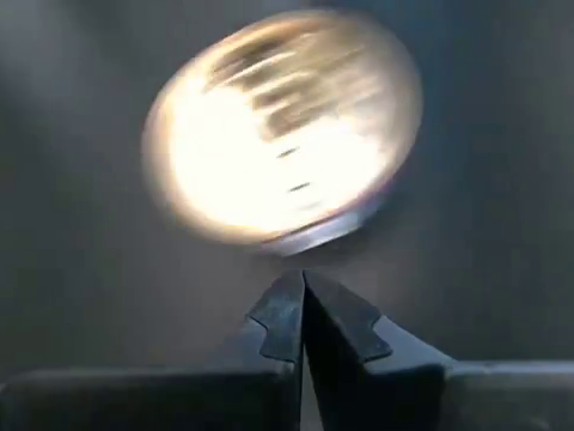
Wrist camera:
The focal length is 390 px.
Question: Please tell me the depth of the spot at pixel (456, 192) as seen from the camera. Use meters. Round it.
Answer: The spot at pixel (456, 192) sits 0.15 meters from the camera.

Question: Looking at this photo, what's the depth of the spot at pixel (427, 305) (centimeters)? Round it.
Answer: The spot at pixel (427, 305) lies at roughly 14 centimeters from the camera.

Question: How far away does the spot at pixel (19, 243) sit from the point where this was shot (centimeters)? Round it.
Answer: The distance between the lens and the spot at pixel (19, 243) is 19 centimeters.

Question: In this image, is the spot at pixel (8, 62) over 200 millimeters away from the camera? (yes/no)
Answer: yes

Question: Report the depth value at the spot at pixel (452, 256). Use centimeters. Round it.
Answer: Seen from the camera, the spot at pixel (452, 256) lies at a depth of 15 centimeters.

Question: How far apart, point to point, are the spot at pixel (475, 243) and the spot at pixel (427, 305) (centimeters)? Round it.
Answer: Measured point to point, the spot at pixel (475, 243) and the spot at pixel (427, 305) are 3 centimeters apart.

